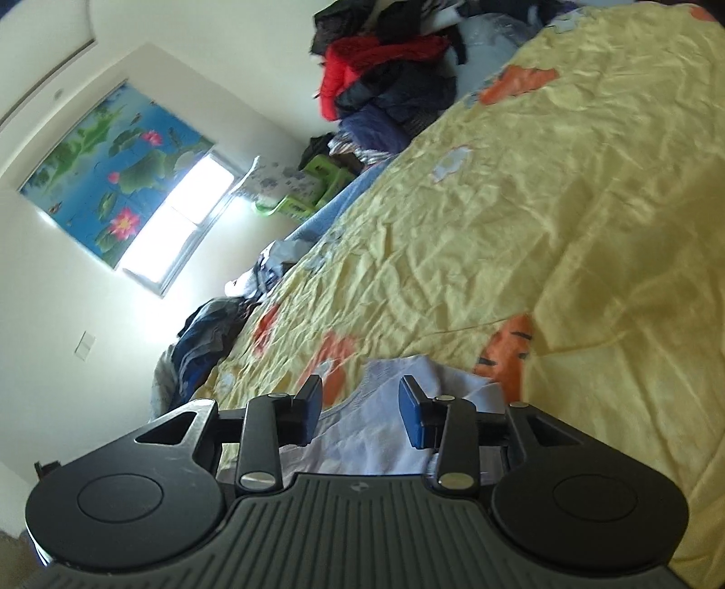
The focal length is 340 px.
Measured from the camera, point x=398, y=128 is 4.0 feet away.
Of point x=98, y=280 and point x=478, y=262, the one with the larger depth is point x=98, y=280.
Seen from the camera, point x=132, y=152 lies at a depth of 6.3 feet.
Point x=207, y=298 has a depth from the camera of 7.1 feet.
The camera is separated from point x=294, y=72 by 6.5 feet.
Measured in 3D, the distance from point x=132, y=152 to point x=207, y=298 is 4.2 feet.
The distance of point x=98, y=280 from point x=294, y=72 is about 6.5 feet.
